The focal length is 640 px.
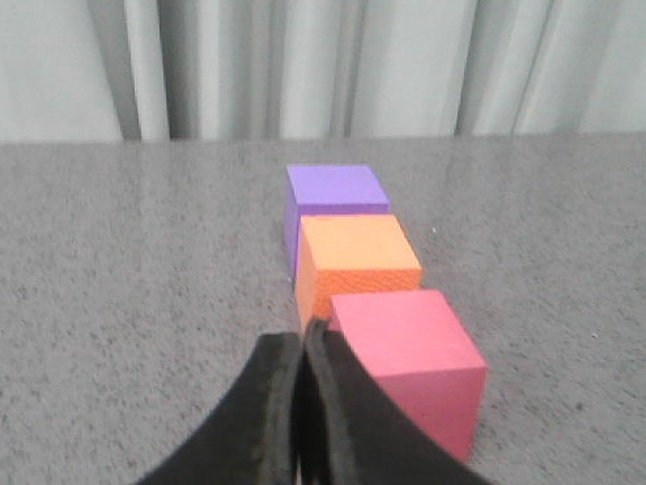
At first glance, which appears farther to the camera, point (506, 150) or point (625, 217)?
point (506, 150)

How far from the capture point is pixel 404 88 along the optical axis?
2.189 feet

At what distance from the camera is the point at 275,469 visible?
0.075 meters

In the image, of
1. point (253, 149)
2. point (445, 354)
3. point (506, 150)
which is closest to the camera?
point (445, 354)

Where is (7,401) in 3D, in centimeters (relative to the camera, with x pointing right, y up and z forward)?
(-15.8, -8.0, 32.1)

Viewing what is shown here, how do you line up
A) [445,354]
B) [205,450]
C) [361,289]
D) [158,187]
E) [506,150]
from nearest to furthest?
[205,450]
[445,354]
[361,289]
[158,187]
[506,150]

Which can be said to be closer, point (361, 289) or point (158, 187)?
point (361, 289)

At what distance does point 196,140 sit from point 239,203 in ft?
0.457

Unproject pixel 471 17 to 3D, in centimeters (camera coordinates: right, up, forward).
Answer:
(14.7, 22.4, 64.1)

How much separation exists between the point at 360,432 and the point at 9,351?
1.068ft

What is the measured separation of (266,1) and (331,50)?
0.256ft

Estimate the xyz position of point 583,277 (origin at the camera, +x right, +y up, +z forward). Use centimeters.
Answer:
(18.4, -2.5, 46.5)

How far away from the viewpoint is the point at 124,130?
63.1 cm

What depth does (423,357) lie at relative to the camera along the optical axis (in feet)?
0.929

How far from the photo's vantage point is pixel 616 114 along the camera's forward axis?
2.465ft

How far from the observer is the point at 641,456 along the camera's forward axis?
324mm

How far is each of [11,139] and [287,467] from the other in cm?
60.2

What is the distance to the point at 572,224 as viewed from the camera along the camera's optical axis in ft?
1.759

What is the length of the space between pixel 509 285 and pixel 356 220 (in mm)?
131

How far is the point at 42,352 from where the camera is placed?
0.354m

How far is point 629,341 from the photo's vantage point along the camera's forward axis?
1.324 ft

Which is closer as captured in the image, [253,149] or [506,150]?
[253,149]

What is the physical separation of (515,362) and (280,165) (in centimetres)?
29.8
